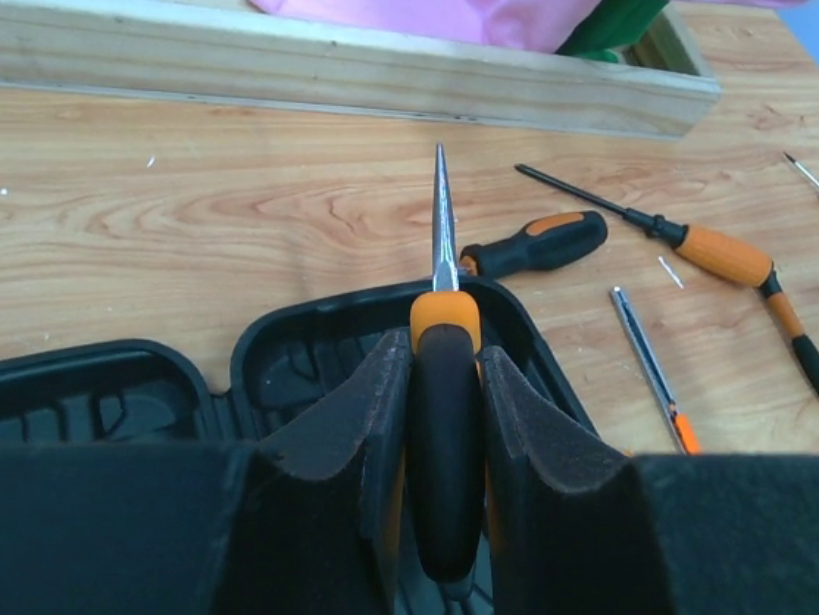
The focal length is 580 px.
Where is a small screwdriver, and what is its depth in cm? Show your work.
Position in the image: (553, 242)
Opposite edges: (525, 223), (542, 269)
Apparent size = sqrt((542 - 525)^2 + (269 - 223)^2) = 49 px
Real size: about 2.8 cm
Depth = focal length * real size / apparent size = 580 * 2.8 / 49 = 33.1 cm
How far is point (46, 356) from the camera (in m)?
0.204
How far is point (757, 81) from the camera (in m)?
0.567
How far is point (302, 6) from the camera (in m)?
0.379
